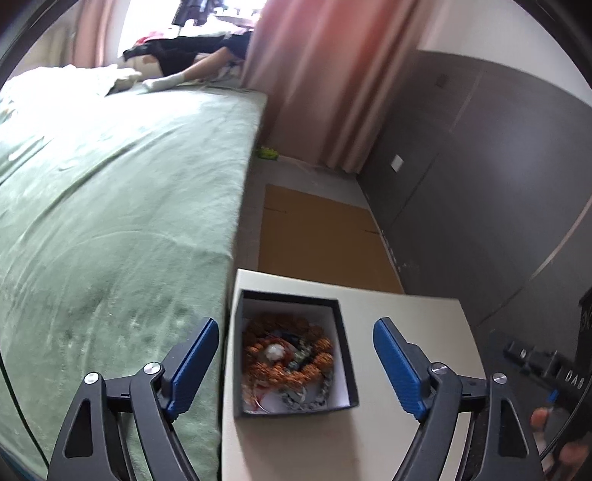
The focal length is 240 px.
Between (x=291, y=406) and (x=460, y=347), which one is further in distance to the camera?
(x=460, y=347)

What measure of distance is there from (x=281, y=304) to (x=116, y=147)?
1.871 feet

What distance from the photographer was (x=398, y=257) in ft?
3.72

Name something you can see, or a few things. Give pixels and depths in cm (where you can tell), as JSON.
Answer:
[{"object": "green cover", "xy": [102, 205], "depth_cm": 29.4}, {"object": "cream table", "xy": [407, 316], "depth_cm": 33.1}, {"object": "brown bead bracelet", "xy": [288, 357]}, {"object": "small black box", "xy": [342, 357], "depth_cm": 20.3}, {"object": "dark wardrobe wall", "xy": [483, 182], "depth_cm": 67.0}]

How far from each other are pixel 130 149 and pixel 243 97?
2.654 feet

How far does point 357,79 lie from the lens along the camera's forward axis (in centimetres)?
118.4

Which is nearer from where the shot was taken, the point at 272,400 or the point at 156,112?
the point at 272,400

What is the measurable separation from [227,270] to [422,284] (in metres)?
0.91

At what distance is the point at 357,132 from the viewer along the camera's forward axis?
1457mm

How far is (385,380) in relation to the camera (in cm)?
24.3

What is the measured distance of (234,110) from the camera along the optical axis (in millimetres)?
843

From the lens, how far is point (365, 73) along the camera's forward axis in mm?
1159

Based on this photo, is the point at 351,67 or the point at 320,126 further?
the point at 320,126

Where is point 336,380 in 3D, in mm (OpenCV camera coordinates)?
(41, 138, 200)

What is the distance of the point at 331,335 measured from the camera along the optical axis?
22.4cm

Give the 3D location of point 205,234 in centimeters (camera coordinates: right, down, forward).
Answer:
(-13.2, -1.0, 32.6)

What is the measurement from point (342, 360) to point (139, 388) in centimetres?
19.0

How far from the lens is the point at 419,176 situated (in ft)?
3.47
